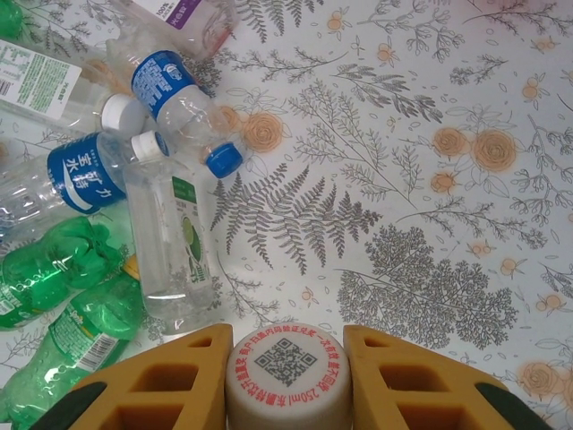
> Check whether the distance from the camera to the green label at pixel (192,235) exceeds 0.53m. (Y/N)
N
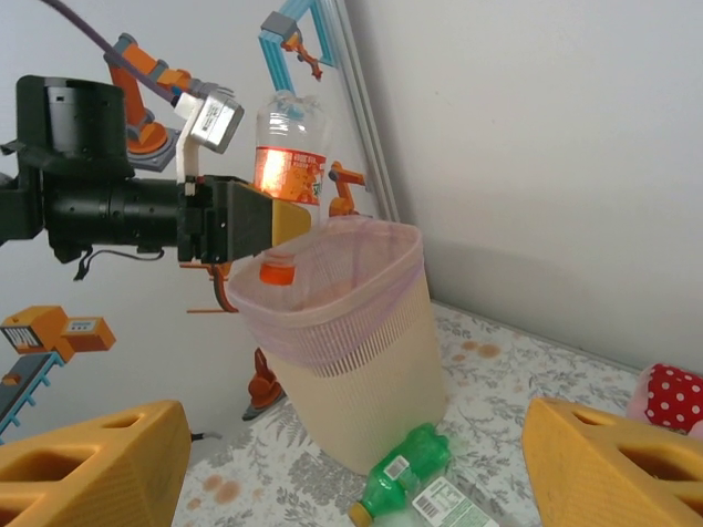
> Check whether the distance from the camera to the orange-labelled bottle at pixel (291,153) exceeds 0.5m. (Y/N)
N
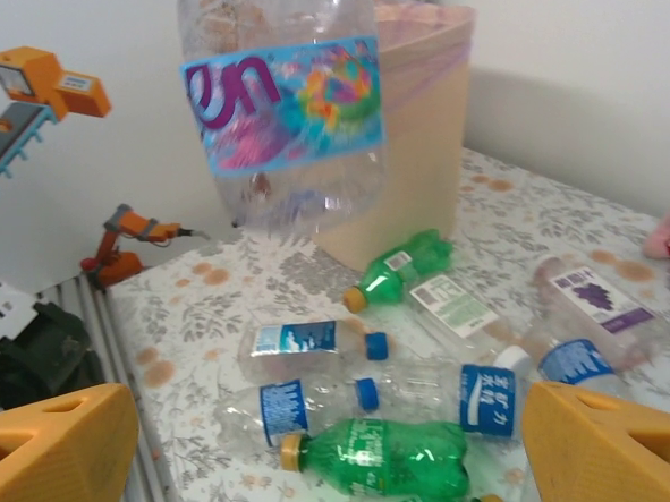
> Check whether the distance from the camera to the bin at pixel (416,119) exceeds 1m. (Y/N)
N
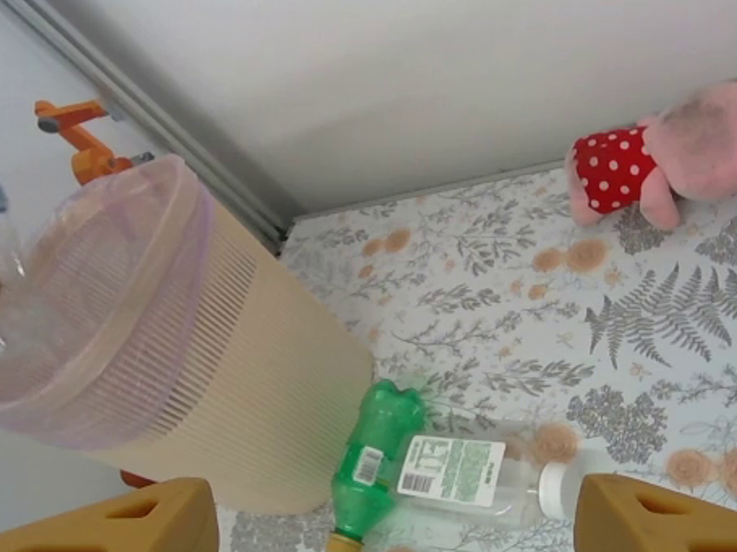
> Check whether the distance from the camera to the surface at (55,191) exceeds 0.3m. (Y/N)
Y
